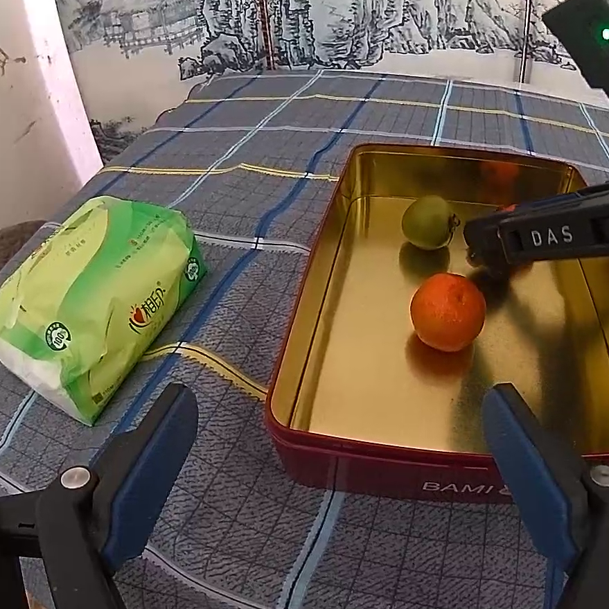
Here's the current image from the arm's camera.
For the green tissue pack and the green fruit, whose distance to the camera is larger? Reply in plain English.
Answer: The green fruit is more distant.
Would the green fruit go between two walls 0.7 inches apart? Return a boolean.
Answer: false
